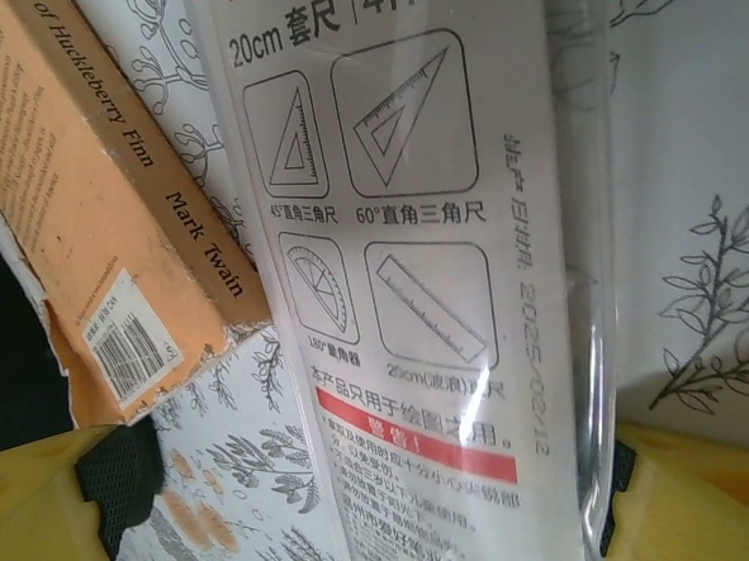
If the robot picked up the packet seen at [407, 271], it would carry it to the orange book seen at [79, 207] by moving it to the left in the frame.
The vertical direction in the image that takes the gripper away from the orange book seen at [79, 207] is down.
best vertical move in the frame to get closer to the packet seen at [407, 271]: up
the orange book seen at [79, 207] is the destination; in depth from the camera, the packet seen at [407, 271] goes farther
